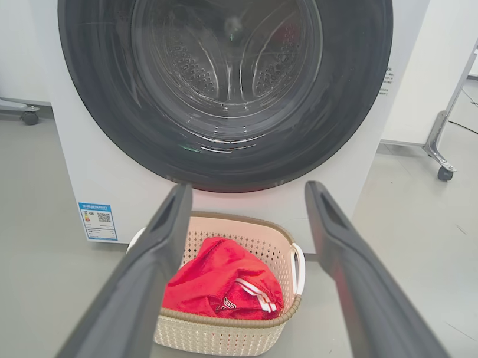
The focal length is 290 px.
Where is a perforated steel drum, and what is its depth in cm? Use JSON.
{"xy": [226, 62], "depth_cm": 48.8}
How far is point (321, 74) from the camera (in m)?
0.45
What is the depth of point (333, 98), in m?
0.45
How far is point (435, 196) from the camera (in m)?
1.01
